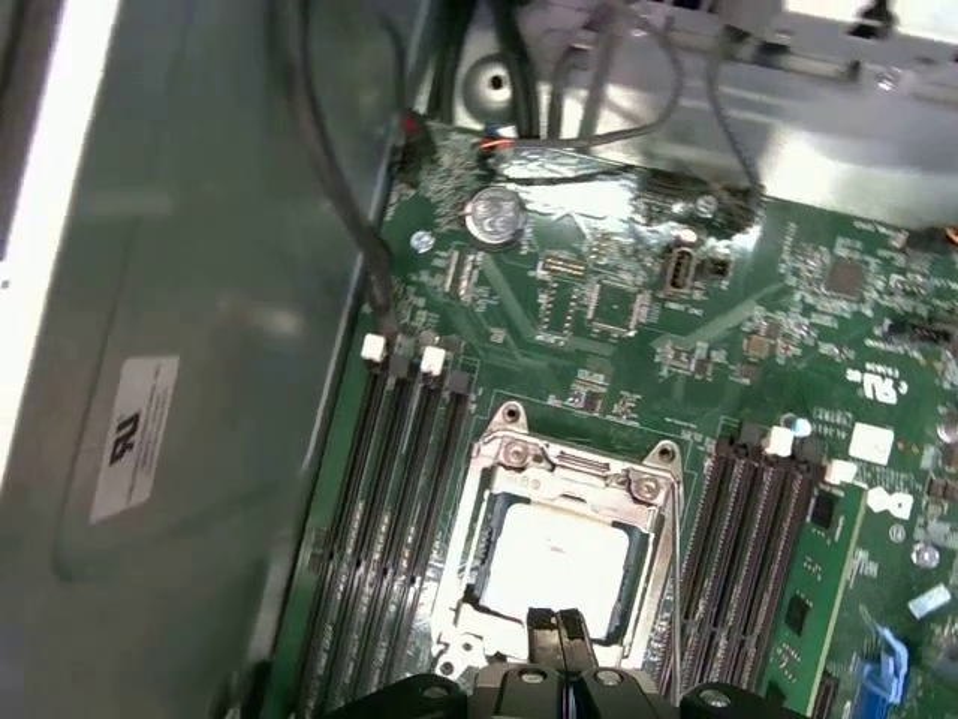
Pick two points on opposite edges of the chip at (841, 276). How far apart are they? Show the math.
Actual size ≈ 1.2 cm
Edge pixels: (828, 273), (863, 282)
Size in the image = √((863 - 828)² + (282 - 273)²) = 36 px
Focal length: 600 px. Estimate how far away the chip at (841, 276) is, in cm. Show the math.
Depth = focal length · actual size / size in the image = 600 · 1.2 / 36 = 20.0 cm
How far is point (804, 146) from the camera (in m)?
0.217
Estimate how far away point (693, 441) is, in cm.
20.5
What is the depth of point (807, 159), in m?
0.216
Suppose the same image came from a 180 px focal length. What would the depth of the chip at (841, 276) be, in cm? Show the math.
Depth = focal length · actual size / size in the image = 180 · 1.2 / 36 = 6.0 cm
